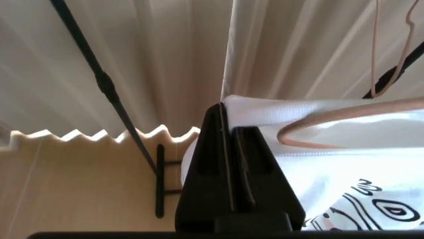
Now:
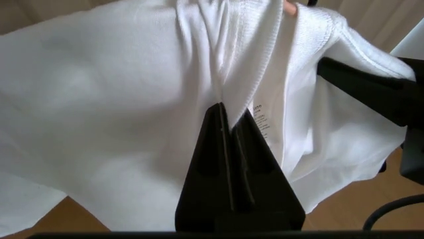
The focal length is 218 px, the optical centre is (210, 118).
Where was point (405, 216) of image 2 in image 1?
out of view
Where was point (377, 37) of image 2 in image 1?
out of view
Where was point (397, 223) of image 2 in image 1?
out of view
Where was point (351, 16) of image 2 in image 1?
out of view
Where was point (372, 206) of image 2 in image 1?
out of view
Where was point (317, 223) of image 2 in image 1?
out of view
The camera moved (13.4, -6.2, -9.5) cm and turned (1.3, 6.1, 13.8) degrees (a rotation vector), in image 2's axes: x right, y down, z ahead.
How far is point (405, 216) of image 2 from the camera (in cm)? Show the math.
Match in image 1: out of view, so can't triangulate
Depth by eye ≈ 123.9 cm
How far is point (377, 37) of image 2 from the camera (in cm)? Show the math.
Match in image 1: out of view, so can't triangulate
Depth by eye ≈ 122.0 cm
